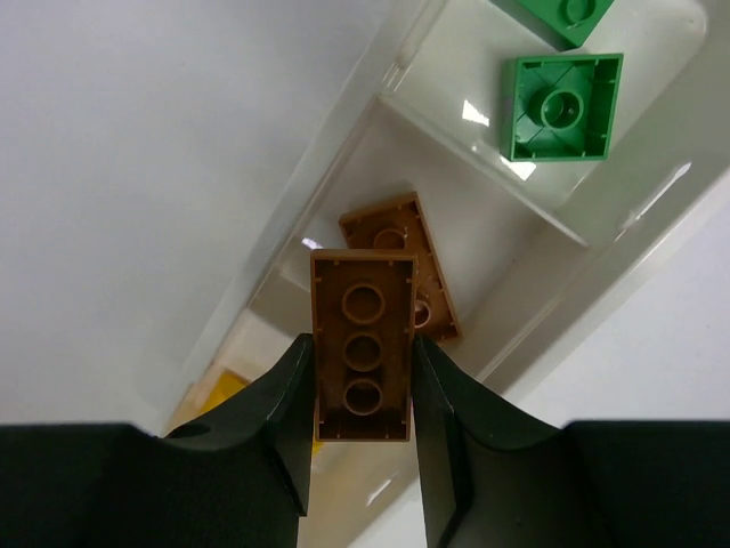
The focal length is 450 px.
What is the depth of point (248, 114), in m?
0.173
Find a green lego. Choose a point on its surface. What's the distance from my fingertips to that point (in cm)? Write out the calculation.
Where the fingertips would meet: pixel (364, 345), depth ≈ 14.9 cm
Green lego: pixel (559, 96), depth ≈ 14.4 cm
Forward = object depth - fingertip depth = 14.4 - 14.9 = -0.5 cm
Right of the fingertips ≈ 6.3 cm
Down from the fingertips ≈ -8.1 cm
Straight-line distance = √(forward² + right² + down²) = √((-0.5)² + 6.3² + (-8.1)²) = 10.3 cm
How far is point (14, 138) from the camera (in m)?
0.184
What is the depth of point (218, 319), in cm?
18.8
